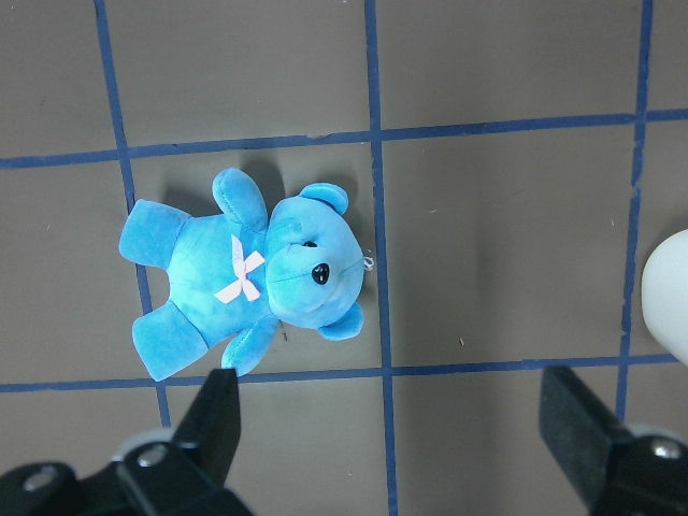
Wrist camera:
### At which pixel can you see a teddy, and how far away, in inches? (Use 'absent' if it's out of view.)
(248, 274), 16.6 in

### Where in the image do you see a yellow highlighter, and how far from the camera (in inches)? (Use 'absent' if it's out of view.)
absent

